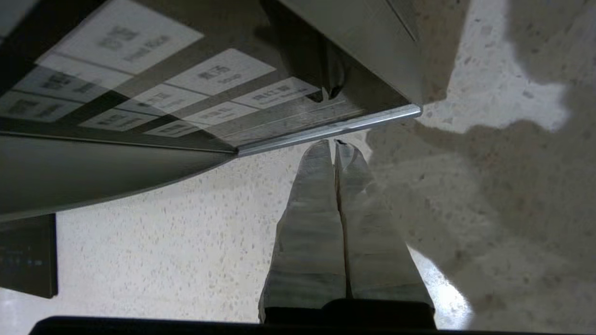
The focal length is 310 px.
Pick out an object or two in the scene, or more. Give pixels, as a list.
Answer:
- button panel [152, 101]

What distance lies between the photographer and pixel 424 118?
145 mm

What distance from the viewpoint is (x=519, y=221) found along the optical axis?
4.84 inches

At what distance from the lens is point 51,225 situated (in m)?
0.400

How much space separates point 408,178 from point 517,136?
0.048 metres

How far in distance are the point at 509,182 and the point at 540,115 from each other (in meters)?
0.029

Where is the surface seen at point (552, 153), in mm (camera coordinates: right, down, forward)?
(98, -6, 115)

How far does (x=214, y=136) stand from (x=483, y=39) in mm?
122

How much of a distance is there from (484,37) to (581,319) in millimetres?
117

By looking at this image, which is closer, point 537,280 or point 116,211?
point 537,280

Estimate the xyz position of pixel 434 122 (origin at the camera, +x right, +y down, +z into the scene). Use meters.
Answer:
(0.064, -0.021, 0.142)

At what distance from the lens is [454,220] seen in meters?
0.137

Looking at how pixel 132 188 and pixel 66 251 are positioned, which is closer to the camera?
pixel 132 188

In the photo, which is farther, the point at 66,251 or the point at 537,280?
the point at 66,251

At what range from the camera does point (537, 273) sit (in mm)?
120

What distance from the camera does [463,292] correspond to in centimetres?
13.6

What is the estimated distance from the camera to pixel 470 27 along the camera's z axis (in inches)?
5.20

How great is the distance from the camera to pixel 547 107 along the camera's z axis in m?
0.117
